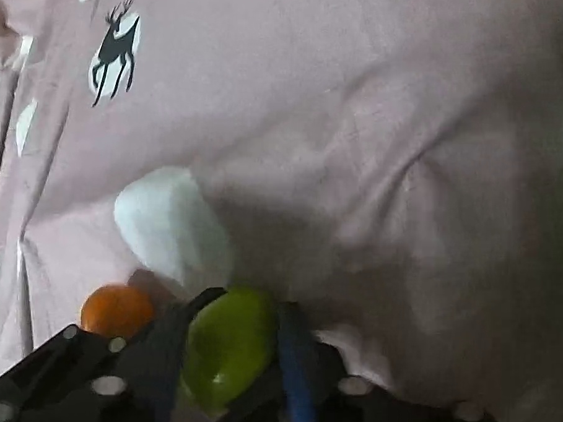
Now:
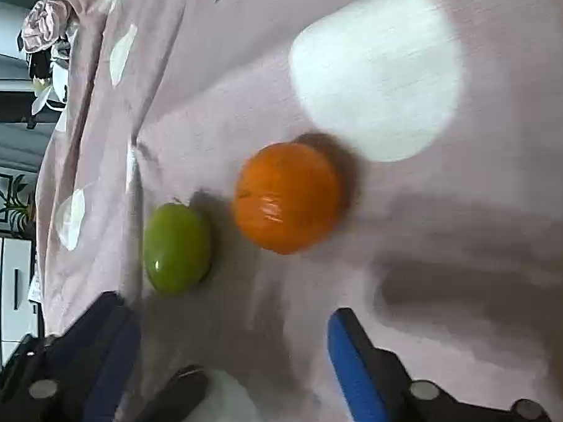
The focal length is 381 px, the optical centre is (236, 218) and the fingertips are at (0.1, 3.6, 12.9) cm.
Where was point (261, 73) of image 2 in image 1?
[113, 202]
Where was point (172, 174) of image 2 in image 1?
[56, 272]
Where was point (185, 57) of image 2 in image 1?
[66, 159]
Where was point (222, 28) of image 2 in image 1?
[93, 139]
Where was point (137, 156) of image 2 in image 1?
[24, 252]
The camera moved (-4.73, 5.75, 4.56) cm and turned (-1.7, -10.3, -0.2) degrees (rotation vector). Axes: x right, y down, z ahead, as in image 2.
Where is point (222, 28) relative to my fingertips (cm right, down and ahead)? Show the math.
Match in image 1: (93, 139)
Lens distortion: too large to triangulate
Depth ≈ 22.5 cm
Right of the camera ≈ -0.9 cm
Down from the camera ≈ -12.4 cm
From the fingertips = (right, down, depth) - fingertips = (-0.9, -12.4, 22.5) - (0.1, 3.6, 12.9) = (-1.0, -16.0, 9.6) cm
If I closed now, would that point be between the fingertips? no
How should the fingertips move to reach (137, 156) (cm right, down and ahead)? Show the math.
Match in image 1: (24, 252)
Lens distortion: too large to triangulate
Depth ≈ 23.7 cm
Right of the camera ≈ -6.4 cm
Down from the camera ≈ -4.0 cm
From the fingertips = (right, down, depth) - fingertips = (-6.4, -4.0, 23.7) - (0.1, 3.6, 12.9) = (-6.5, -7.6, 10.8) cm
If I closed now, would that point be between the fingertips? no
